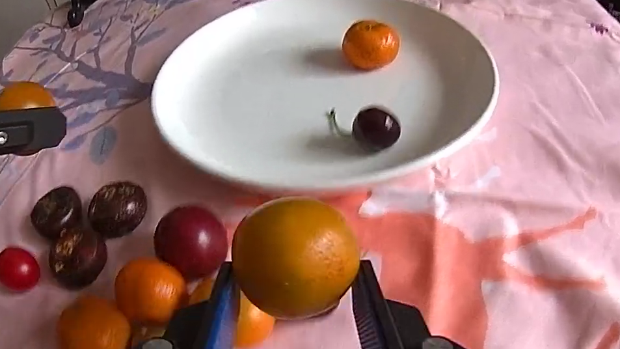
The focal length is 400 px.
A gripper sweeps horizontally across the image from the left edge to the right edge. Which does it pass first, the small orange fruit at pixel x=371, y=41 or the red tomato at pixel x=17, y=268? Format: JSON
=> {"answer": "the red tomato"}
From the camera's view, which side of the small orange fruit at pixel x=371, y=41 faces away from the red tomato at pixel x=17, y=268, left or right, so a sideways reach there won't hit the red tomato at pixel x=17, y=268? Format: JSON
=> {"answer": "right"}
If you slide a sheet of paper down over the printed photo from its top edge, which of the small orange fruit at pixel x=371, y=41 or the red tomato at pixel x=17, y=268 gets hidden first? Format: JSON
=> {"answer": "the small orange fruit"}
